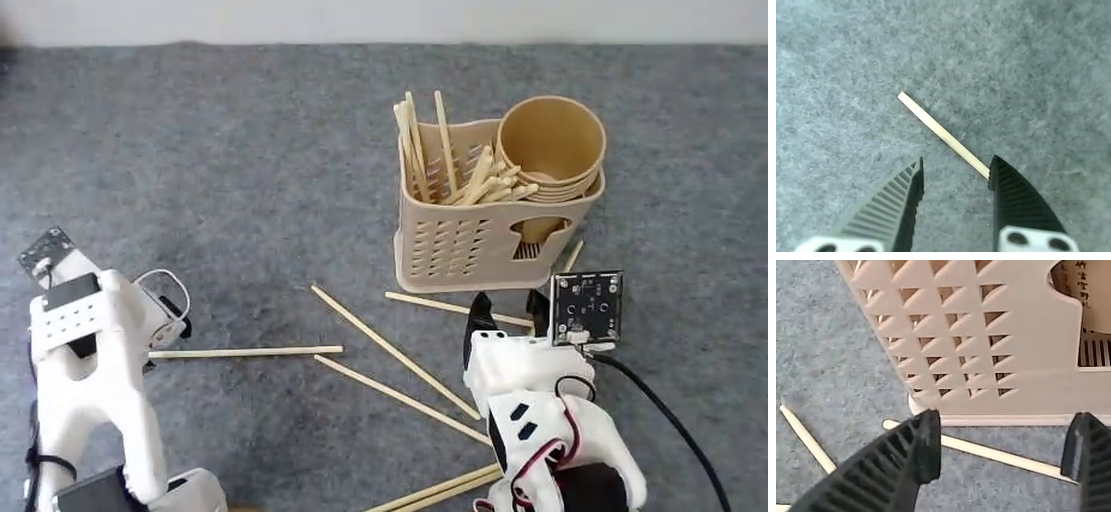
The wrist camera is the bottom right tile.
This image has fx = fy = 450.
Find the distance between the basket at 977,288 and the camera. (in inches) 6.5 inches
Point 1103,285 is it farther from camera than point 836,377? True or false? False
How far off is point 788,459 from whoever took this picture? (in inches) 10.9 inches
